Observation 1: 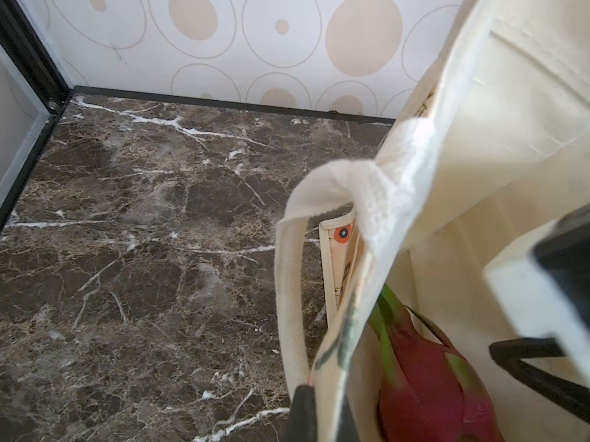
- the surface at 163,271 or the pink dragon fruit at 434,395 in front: the pink dragon fruit at 434,395
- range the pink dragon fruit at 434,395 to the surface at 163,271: 276 millimeters
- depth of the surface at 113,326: 304 millimeters
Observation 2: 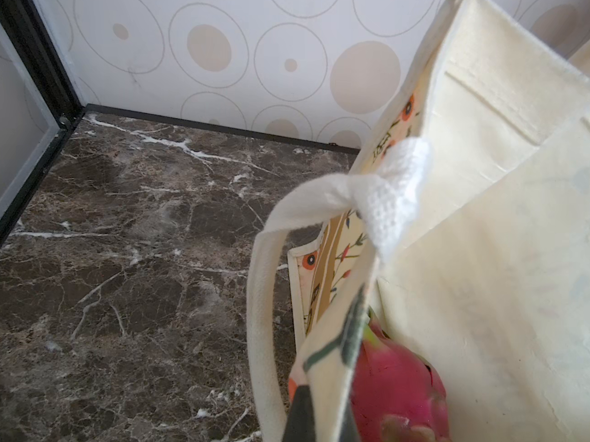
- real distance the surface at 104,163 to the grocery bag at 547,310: 493 millimeters
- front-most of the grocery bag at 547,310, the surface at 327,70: the grocery bag at 547,310
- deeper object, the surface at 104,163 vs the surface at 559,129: the surface at 104,163
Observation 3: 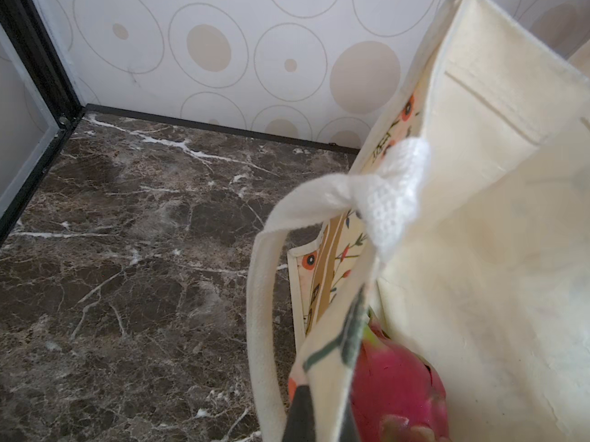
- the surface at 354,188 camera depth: 83 millimeters
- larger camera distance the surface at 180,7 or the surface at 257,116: the surface at 257,116
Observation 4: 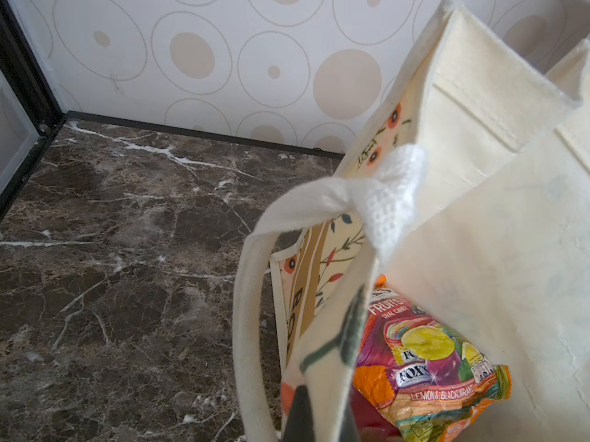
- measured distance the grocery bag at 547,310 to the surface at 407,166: 198 millimeters
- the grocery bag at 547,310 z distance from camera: 197 millimeters
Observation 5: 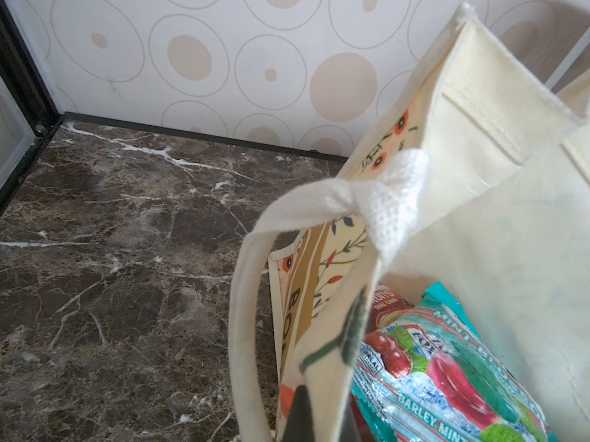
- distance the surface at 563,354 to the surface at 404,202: 225 millimeters
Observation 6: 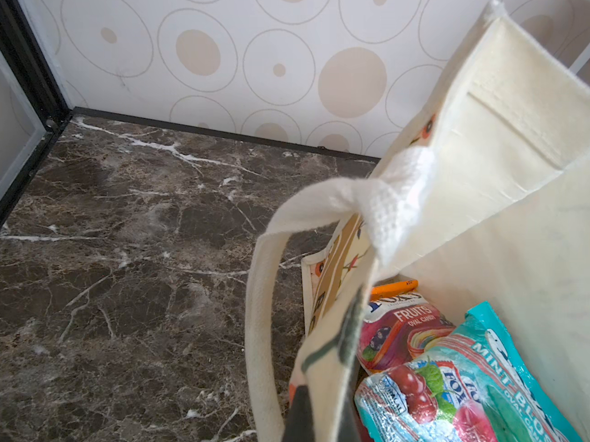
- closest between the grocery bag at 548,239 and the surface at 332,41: the grocery bag at 548,239
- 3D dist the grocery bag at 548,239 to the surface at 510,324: 78 millimeters
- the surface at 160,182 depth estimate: 424 millimeters
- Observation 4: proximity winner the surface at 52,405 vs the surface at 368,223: the surface at 368,223
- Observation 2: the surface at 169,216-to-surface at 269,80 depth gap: 73 millimeters
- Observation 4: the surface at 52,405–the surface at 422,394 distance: 306 millimeters
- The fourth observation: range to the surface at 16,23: 401 millimeters
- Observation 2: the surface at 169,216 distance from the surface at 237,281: 119 millimeters
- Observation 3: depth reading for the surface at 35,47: 410 millimeters
